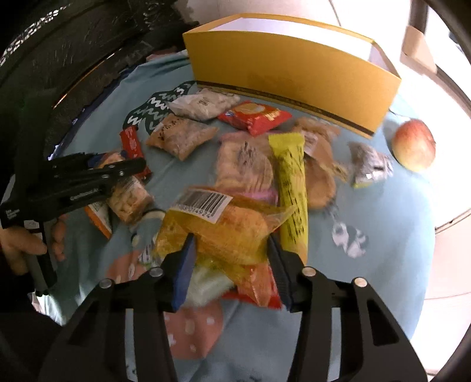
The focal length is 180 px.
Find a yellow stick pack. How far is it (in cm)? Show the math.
Position in the image: (290, 188)
Edges: (277, 200), (307, 197)
Apparent size = √((307 − 277)² + (200 − 197)²) = 30 px
Real size ≈ 2.6 cm
Depth = focal length × real size ÷ apparent size = 180 × 2.6 ÷ 30 = 15.6 cm
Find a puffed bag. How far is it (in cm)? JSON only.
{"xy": [129, 197], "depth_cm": 18.0}
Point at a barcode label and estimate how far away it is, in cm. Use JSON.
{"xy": [208, 204], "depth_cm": 12.1}
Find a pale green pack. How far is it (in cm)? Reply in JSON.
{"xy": [206, 282], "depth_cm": 12.9}
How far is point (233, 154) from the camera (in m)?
0.184
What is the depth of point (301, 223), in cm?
13.9
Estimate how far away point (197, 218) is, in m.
0.116
